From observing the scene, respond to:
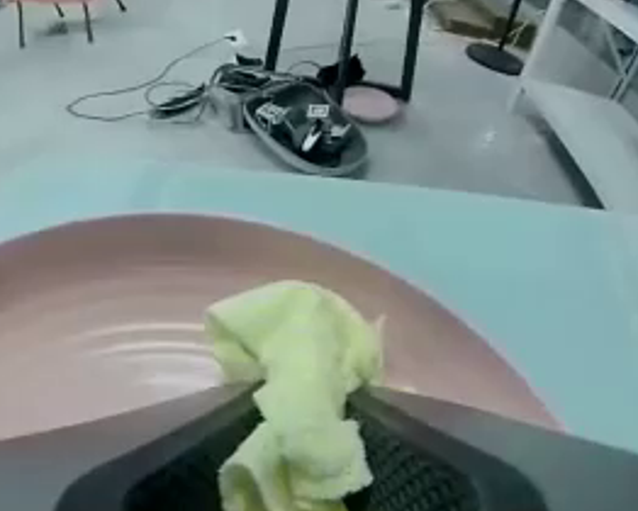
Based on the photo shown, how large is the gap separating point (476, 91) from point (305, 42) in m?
0.979

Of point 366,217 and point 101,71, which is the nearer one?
point 366,217

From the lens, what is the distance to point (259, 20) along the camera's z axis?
1.994 metres

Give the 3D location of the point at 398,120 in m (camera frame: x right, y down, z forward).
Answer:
(0.338, -0.562, 1.452)

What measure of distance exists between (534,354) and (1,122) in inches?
75.73

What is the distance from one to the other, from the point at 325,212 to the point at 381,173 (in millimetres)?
1109

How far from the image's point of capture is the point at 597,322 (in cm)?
15.7

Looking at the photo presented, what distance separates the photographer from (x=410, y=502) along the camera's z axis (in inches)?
2.98

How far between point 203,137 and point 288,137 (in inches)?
13.41

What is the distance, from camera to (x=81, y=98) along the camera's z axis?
134.6cm

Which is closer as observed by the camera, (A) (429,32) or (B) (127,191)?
(B) (127,191)

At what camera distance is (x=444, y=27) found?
2.224 meters

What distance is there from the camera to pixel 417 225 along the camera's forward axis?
180 mm

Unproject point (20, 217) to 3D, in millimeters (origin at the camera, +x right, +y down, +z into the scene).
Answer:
(-156, -15, 159)

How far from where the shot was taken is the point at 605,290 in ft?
0.548

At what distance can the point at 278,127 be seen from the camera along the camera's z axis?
114.3 centimetres

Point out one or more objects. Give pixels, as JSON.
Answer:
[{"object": "yellow cloth", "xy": [293, 375]}]

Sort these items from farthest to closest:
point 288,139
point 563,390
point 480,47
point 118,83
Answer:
point 480,47 > point 118,83 > point 288,139 > point 563,390
